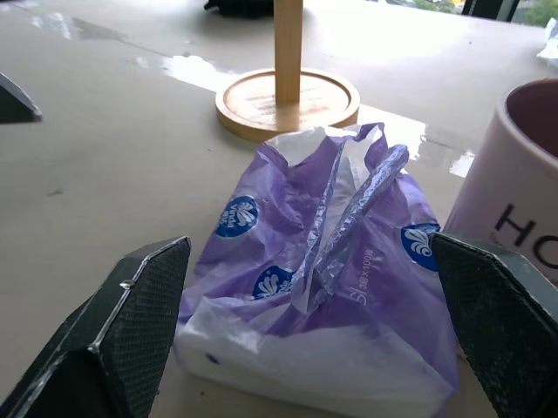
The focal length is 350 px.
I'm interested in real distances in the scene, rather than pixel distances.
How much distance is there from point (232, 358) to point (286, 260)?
0.038 m

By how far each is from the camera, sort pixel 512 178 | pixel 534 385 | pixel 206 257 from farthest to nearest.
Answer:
pixel 206 257 → pixel 512 178 → pixel 534 385

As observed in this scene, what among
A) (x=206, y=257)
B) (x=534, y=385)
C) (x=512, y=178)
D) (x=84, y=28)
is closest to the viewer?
(x=534, y=385)

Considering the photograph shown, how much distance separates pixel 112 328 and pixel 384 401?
0.260 ft

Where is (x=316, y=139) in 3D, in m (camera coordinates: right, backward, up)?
(0.020, -0.167, 0.034)

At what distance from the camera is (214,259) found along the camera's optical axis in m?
0.135

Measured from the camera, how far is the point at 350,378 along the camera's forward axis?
10.0 cm

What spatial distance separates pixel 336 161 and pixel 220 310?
8.1 cm

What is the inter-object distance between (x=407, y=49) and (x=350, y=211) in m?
0.367

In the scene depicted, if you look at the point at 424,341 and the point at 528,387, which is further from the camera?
the point at 424,341

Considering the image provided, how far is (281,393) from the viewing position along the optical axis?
10.9cm

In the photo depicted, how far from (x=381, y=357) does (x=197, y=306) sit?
62 mm

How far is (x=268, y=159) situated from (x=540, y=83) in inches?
4.13

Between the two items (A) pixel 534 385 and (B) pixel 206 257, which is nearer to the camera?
(A) pixel 534 385

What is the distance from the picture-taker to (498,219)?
104 mm

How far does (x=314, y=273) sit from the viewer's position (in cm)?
10.5

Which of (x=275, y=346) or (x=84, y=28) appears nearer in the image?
(x=275, y=346)

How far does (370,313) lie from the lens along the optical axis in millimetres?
105

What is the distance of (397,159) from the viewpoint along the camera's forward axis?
137mm

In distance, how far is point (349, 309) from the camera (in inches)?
4.14

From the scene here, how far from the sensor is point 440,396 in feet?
0.317

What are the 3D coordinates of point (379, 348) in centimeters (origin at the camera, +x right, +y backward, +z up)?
(3.2, -10.3, -4.2)

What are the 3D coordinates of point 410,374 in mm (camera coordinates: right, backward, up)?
(39, -98, -48)
